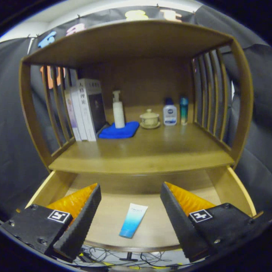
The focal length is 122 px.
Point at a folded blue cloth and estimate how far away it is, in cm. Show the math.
Pixel: (118, 130)
Endpoints: (100, 133), (137, 128)
Apparent size = √((137 − 100)² + (133 − 128)²) = 37 px
Physical size ≈ 14.8 cm
Distance = focal length × physical size ÷ apparent size = 122 × 14.8 ÷ 37 = 48.8 cm
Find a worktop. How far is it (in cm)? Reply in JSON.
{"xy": [148, 153], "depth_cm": 33.3}
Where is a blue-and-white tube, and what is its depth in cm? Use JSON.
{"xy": [133, 220], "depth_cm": 23.5}
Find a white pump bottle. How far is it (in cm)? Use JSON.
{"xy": [118, 109], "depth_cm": 50.3}
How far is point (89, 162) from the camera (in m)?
0.313
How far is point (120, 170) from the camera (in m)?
0.272
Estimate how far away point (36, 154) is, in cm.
93.0
